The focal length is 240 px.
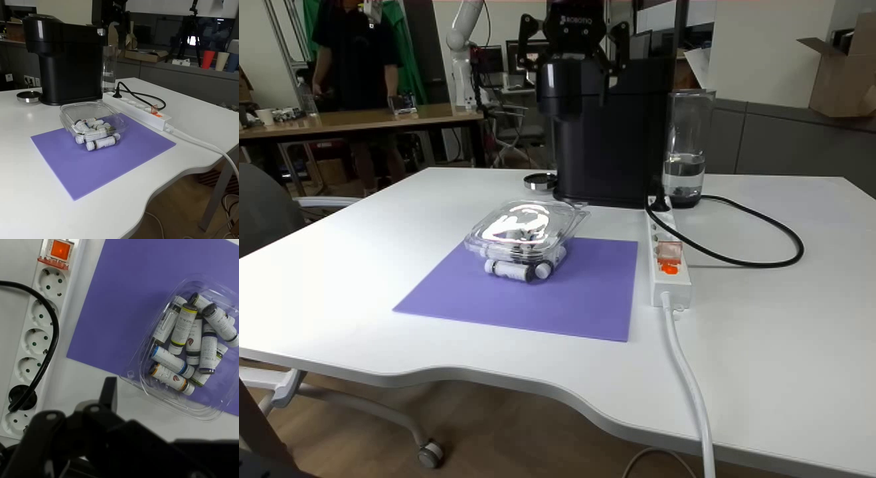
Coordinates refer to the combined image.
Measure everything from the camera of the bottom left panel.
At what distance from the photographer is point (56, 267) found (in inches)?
13.03

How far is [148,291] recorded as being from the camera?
37.9cm

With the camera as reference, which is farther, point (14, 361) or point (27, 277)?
point (14, 361)

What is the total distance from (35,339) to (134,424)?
0.994 feet

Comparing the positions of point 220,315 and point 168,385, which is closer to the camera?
point 220,315

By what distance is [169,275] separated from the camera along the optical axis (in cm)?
37.5

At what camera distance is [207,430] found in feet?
1.419

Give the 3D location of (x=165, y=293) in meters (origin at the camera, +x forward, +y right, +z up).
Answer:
(0.380, 0.073, 0.102)

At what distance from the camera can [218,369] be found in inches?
15.62

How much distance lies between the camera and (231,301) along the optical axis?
38.7cm

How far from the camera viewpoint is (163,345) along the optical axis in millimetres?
385

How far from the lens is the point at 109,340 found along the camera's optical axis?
391mm

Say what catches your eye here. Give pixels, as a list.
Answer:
- looped black cable (54,338)

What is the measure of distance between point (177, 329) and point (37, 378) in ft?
0.679

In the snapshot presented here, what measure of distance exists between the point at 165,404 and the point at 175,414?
0.089ft

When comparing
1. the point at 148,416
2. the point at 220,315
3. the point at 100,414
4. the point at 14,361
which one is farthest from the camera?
the point at 148,416

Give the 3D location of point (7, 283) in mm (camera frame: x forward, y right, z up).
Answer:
(338, -149, 99)

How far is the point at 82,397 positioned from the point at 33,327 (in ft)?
0.446
